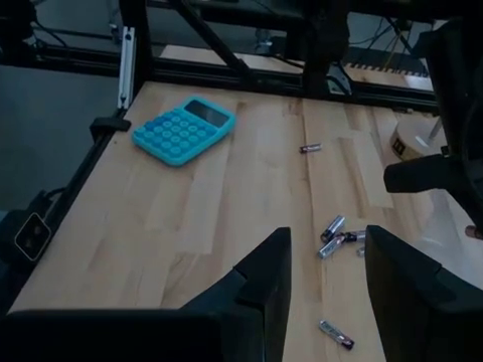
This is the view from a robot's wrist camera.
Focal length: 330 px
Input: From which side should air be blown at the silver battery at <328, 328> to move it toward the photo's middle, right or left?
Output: right
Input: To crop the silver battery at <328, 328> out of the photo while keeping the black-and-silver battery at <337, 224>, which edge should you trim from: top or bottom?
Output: bottom
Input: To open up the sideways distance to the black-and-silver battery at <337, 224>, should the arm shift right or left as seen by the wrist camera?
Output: left
